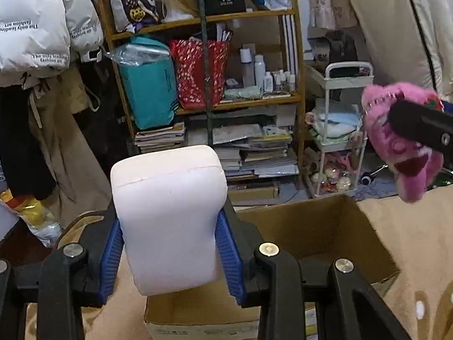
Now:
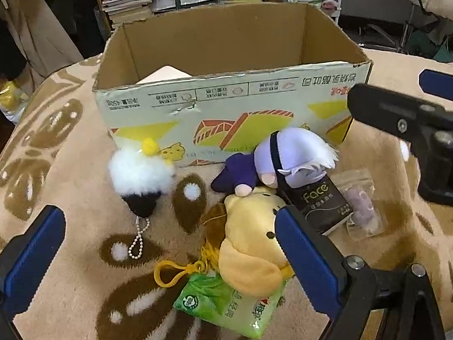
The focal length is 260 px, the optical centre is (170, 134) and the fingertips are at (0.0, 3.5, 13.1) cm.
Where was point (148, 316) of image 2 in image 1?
out of view
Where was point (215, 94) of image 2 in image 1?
[257, 327]
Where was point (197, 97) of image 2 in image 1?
[241, 330]
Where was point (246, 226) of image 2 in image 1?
out of view
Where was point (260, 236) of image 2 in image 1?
out of view
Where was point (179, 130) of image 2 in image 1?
out of view
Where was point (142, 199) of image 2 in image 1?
out of view
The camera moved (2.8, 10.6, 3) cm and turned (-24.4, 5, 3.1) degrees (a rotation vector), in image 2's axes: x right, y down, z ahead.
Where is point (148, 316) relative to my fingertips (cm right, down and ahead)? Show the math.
Match in image 1: out of view, so can't triangulate
Estimated depth: about 17.8 cm
Right of the camera: about -1.8 cm
Down from the camera: about 15.3 cm
Offset = (right, down, depth) - fingertips = (-1.8, 15.3, 17.8) - (0.0, 3.5, 13.1) = (-1.8, 11.8, 4.7) cm
Between the fingers? no
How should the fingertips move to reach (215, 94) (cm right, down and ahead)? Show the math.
Match in image 1: (257, 327)
Lens distortion: too large to triangulate
Estimated depth: about 19.2 cm
Right of the camera = (x - centre x) * depth / focal length = (215 - 170) * 19.2 / 260 = 3.3 cm
Down from the camera = (y - centre y) * depth / focal length = (94 - 134) * 19.2 / 260 = -3.0 cm
Offset = (right, down, depth) - fingertips = (3.3, -3.0, 19.2) - (0.0, 3.5, 13.1) = (3.3, -6.5, 6.1) cm
Between the fingers? no
